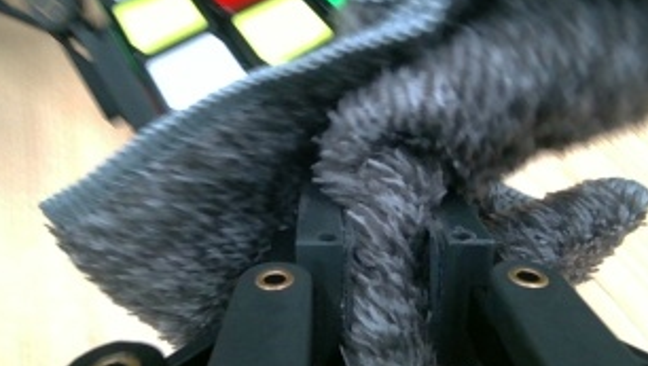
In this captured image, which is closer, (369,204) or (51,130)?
(369,204)

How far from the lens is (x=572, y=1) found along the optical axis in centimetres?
7.7

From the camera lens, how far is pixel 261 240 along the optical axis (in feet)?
0.33

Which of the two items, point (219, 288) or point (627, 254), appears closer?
point (219, 288)

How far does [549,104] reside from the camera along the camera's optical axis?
8.4cm

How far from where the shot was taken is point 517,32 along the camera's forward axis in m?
0.08

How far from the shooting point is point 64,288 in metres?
0.17

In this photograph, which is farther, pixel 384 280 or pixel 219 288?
pixel 219 288

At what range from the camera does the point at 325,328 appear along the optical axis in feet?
0.25

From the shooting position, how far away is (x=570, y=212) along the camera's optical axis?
99mm

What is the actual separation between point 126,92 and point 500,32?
87 mm

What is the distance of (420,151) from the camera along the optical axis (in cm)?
8.7

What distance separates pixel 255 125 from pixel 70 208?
3.9cm

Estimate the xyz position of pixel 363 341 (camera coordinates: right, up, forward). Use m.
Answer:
(0.007, -0.027, 0.078)

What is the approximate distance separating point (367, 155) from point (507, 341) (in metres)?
0.04

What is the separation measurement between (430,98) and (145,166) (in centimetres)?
5.5

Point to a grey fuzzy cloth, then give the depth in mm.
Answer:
(479,108), 83 mm

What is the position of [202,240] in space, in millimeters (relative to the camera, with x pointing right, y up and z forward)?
(-25, -12, 96)
